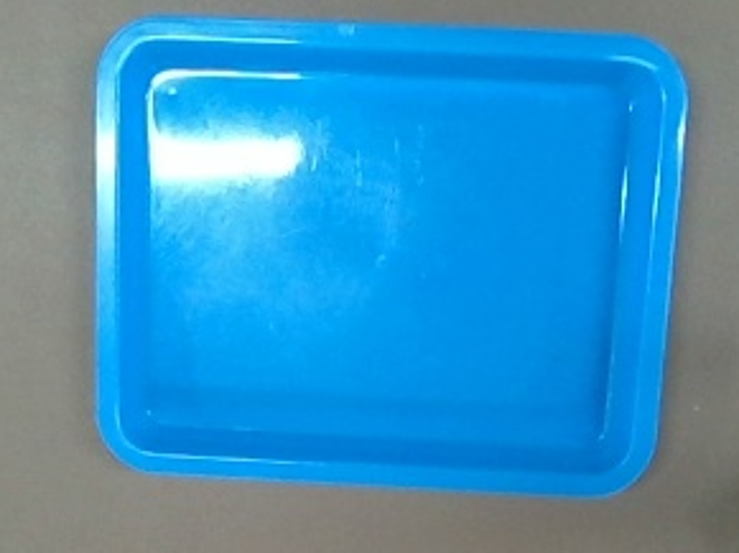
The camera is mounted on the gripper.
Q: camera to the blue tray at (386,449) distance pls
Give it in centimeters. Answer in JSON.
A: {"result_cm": 59.8}
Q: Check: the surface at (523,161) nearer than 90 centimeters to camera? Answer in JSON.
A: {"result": true}
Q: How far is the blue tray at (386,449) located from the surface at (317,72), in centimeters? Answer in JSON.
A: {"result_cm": 22.8}
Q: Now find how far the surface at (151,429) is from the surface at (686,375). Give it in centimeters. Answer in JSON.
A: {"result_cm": 33.1}
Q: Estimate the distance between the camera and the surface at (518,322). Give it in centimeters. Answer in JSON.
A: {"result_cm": 60.4}
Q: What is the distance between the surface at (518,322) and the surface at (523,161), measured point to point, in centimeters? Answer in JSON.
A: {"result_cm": 9.6}
